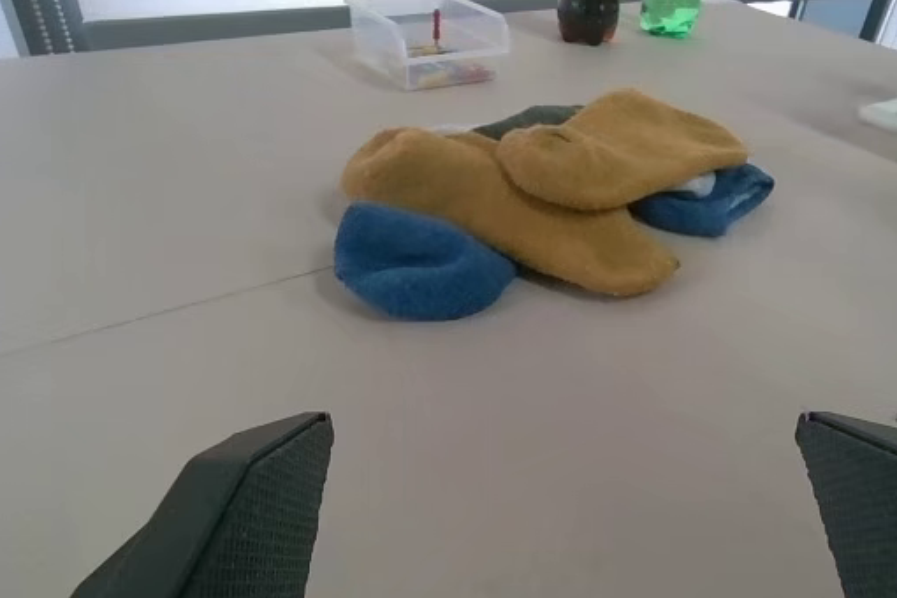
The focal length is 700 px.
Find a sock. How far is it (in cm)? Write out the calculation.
Position in the image: (424, 173)
Opposite edges: (365, 146), (674, 268)
Apparent size = √((674 − 365)² + (268 − 146)²) = 332 px
Physical size ≈ 16.9 cm
Depth = focal length × physical size / apparent size = 700 × 16.9 / 332 = 35.6 cm
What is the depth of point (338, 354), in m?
0.274
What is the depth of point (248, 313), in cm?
29.1
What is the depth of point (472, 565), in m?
0.200
